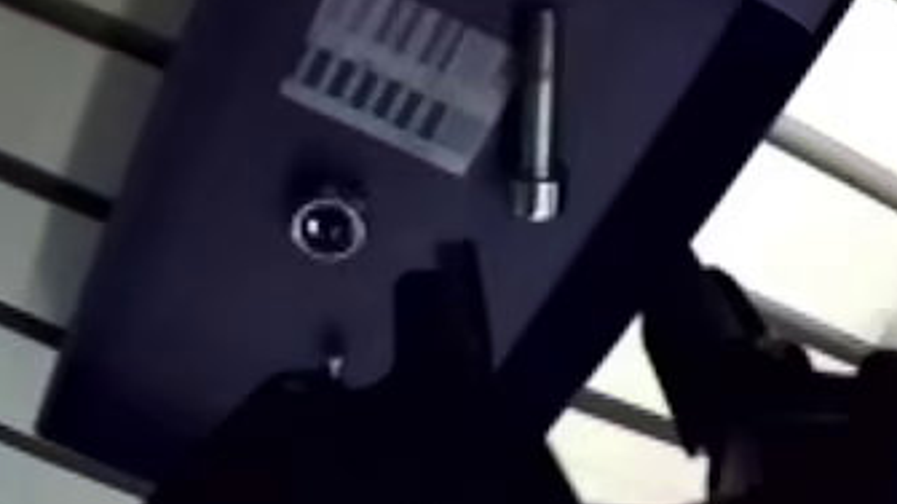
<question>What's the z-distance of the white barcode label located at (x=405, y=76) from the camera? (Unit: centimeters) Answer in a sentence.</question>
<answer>It's 24.3 centimetres away.</answer>
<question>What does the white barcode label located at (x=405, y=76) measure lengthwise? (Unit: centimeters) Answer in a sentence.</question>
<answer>It's about 5.1 centimetres long.</answer>
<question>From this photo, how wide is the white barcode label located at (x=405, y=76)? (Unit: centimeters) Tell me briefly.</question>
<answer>About 3.5 centimetres across.</answer>
